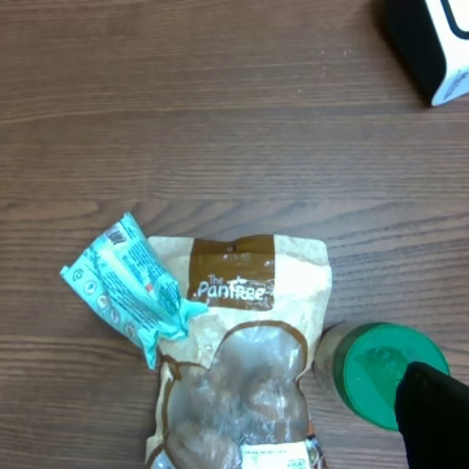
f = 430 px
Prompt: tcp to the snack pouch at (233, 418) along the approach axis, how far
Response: 0.148 metres

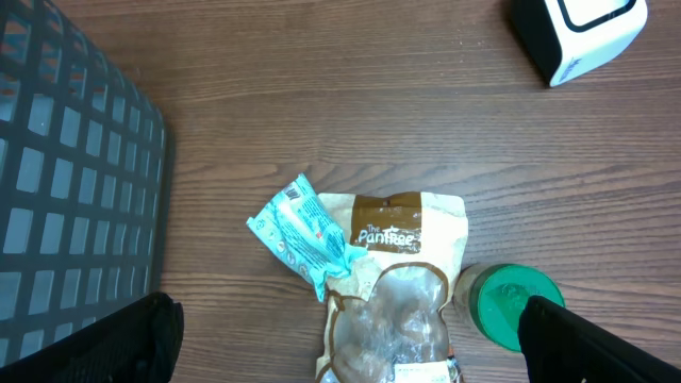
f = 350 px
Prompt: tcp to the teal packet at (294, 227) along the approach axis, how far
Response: 0.215 metres

